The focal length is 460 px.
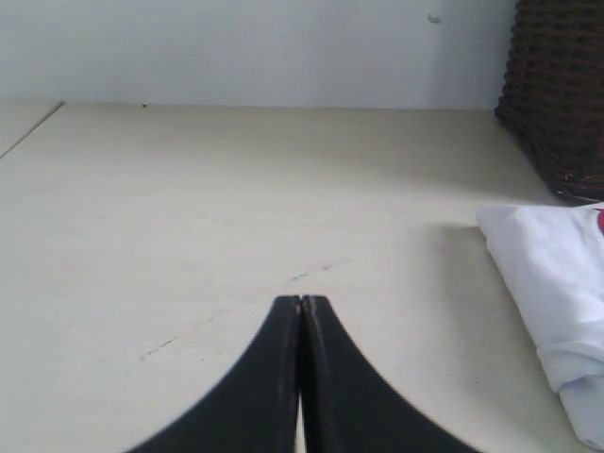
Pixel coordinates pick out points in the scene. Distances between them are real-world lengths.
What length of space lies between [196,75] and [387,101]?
0.898 ft

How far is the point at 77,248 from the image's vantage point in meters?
0.42

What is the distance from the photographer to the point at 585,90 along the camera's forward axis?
426 millimetres

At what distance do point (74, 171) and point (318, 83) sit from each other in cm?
33.7

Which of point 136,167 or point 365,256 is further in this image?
point 136,167

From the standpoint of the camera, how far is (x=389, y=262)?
15.54 inches

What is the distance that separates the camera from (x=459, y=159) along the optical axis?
548 mm

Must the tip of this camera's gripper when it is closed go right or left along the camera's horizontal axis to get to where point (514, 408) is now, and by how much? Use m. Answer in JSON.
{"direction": "right", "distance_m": 0.128}

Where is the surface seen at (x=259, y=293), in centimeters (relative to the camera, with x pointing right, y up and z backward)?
(-3.3, -7.0, -36.7)

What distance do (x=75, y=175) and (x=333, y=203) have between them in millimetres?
292

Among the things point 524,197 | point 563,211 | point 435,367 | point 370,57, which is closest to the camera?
point 435,367

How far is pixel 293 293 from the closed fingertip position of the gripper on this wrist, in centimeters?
25.1

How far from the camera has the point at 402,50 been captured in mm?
625

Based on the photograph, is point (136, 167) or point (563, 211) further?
point (136, 167)

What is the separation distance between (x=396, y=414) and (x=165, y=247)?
0.37 m

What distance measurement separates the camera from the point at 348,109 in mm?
676

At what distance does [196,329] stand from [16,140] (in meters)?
0.42

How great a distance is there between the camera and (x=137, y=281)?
0.38 metres

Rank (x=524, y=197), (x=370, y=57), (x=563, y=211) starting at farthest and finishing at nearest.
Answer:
(x=370, y=57)
(x=524, y=197)
(x=563, y=211)

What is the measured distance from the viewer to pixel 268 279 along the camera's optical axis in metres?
0.38

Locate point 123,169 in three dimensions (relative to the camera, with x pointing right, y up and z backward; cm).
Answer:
(-20.2, 4.1, -53.3)

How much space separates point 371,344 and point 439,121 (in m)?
0.40

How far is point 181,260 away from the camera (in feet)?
1.32

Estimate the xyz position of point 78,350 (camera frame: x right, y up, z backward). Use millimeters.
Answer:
(-153, -100, -325)

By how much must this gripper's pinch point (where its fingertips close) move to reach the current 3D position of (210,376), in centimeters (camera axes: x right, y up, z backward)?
(-6.0, -8.0, -18.6)

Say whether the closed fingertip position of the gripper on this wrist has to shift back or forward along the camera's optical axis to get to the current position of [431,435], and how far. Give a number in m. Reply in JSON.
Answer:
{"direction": "back", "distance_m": 0.057}

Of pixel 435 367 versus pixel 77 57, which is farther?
pixel 77 57
